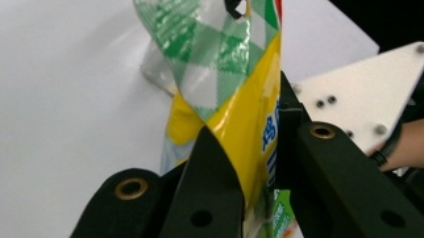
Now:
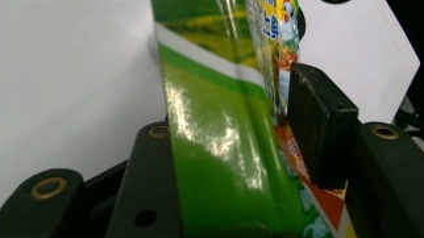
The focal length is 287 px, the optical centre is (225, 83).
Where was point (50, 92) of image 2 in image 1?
[76, 116]
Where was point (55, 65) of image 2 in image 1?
[77, 96]
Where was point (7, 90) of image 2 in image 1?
[46, 118]
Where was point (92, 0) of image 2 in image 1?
[95, 48]
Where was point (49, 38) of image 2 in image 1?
[69, 79]
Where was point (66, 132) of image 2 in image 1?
[92, 142]
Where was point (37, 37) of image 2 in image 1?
[60, 79]
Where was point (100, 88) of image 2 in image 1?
[112, 108]
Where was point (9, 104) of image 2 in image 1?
[49, 128]
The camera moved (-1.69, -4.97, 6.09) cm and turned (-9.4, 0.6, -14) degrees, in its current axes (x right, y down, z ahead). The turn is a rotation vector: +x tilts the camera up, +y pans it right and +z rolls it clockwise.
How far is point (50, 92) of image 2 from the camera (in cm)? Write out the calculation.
Same point in image 1: (76, 116)
Lens distortion: small
Corrected for the turn = (76, 116) rotated by (9.4, -0.6, 14) degrees = (74, 32)
Disparity in y = 32 - 92 = -60 px
Pixels from centre = 32 - 83 = -51 px
Depth = (focal length * move down - pixels from centre * move ahead) / disparity = (287 * (-4.97) - (-51) * 6.09) / (-60) = (-1426.39 - (-310.59)) / (-60) = -1115.8 / (-60) = 18.6 cm
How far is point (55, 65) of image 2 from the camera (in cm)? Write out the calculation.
Same point in image 1: (77, 96)
Lens distortion: small
Corrected for the turn = (77, 96) rotated by (9.4, -0.6, 14) degrees = (78, 12)
Disparity in y = 12 - 65 = -53 px
Pixels from centre = 12 - 83 = -71 px
Depth = (focal length * move down - pixels from centre * move ahead) / disparity = (287 * (-4.97) - (-71) * 6.09) / (-53) = (-1426.39 - (-432.39)) / (-53) = -994 / (-53) = 18.8 cm
